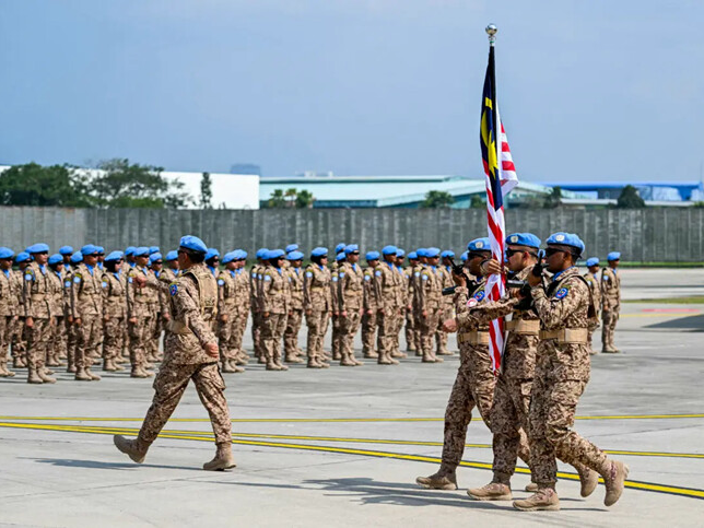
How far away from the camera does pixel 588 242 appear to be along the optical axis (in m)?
67.8

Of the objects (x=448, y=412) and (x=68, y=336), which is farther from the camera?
(x=68, y=336)

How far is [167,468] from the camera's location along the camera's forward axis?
10.4m

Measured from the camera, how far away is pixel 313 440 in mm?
12234

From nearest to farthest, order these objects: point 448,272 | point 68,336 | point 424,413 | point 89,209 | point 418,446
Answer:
point 418,446 → point 424,413 → point 68,336 → point 448,272 → point 89,209

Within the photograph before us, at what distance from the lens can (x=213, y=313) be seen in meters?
10.8

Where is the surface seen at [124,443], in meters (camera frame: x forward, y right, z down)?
(10.45, -1.91, 1.50)

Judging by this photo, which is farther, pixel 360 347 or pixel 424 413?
pixel 360 347

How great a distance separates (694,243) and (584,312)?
204 feet

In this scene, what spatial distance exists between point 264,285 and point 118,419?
24.4 ft

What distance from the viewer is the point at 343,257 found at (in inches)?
896

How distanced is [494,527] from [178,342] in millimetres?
3431

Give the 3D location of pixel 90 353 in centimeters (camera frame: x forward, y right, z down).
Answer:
(1904, -400, 137)

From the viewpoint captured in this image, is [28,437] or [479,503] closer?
[479,503]

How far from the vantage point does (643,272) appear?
2508 inches

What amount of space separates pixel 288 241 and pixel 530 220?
1338 cm

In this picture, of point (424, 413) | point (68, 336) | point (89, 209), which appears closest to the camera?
point (424, 413)

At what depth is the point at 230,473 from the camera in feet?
33.1

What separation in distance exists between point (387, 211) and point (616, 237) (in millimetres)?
12610

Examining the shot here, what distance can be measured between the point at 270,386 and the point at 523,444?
351 inches

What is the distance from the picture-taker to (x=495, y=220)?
9.48m

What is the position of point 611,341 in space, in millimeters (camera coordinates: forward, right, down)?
(23475, 4886, 1461)

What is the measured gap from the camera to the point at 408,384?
59.7 feet
